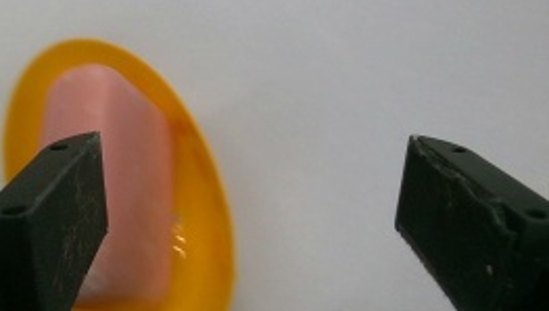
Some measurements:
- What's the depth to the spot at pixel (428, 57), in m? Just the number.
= 0.269
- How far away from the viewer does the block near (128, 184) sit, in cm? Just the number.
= 14.4
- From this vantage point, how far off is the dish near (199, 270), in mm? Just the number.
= 170
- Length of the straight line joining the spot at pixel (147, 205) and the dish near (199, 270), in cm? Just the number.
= 3.4
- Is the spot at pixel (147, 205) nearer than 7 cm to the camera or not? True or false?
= False
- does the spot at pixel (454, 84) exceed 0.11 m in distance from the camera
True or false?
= True
